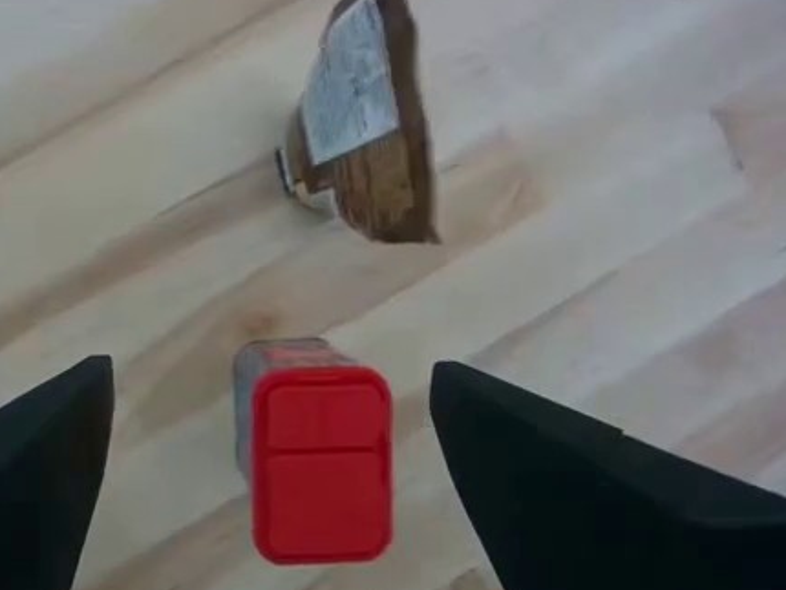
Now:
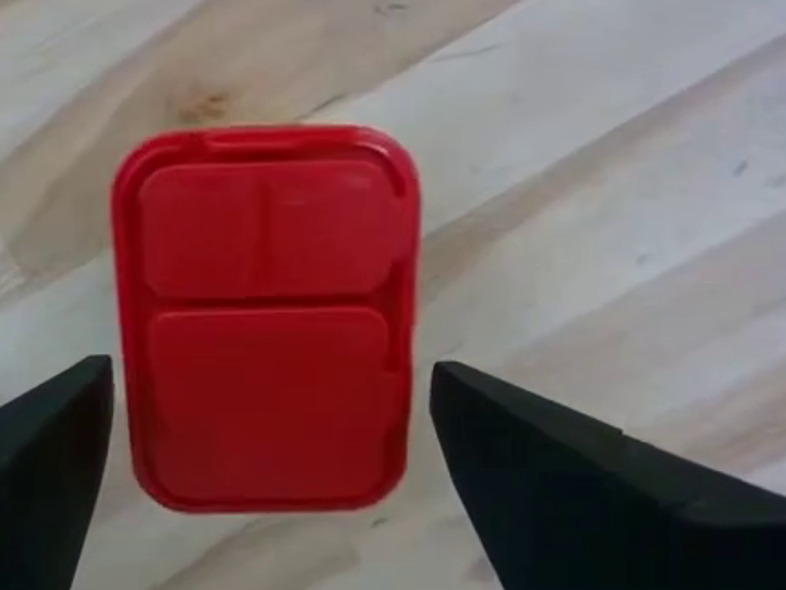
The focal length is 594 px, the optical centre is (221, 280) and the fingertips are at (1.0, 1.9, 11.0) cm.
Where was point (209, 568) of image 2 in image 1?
out of view
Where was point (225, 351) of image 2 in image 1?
[307, 478]
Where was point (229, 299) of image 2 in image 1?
[308, 451]
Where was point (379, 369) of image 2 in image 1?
[377, 483]
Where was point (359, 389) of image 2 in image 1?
[372, 496]
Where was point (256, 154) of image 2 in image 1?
[321, 382]
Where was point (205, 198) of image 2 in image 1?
[298, 402]
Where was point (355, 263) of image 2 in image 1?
[368, 433]
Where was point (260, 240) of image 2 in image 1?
[320, 422]
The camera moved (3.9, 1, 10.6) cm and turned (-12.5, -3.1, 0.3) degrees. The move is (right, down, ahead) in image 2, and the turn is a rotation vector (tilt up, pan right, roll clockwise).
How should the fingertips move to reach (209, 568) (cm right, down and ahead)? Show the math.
Match in image 1: out of view, so can't triangulate
Depth by eye ≈ 22.7 cm
Right of the camera = (x - centre x) × depth / focal length = (209 - 221) × 22.7 / 594 = -0.5 cm
Down from the camera = (y - centre y) × depth / focal length = (568 - 280) × 22.7 / 594 = 11.0 cm
Offset = (right, down, depth) - fingertips = (-0.5, 11.0, 22.7) - (1.0, 1.9, 11.0) = (-1.5, 9.1, 11.7) cm
Between the fingers? no
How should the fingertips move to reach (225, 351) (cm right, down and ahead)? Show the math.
Match in image 1: (307, 478)
Lens distortion: small
Corrected for the turn = (307, 478) rotated by (12.5, 3.1, -0.3) degrees = (336, 342)
Parallax in x = 336 - 225 = 111 px
Pixels from centre = 336 - 221 = 115 px
Depth = (focal length × move right - pixels from centre × move ahead) / parallax = (594 × 3.9 - 115 × 10.6) / 111 = (2316.6 - 1219) / 111 = 1097.6 / 111 = 9.9 cm
Right of the camera = (x - centre x) × depth / focal length = (225 - 221) × 9.9 / 594 = 0.1 cm
Down from the camera = (y - centre y) × depth / focal length = (351 - 280) × 9.9 / 594 = 1.2 cm
Offset = (right, down, depth) - fingertips = (0.1, 1.2, 9.9) - (1.0, 1.9, 11.0) = (-0.9, -0.7, -1.1) cm
Between the fingers? maybe
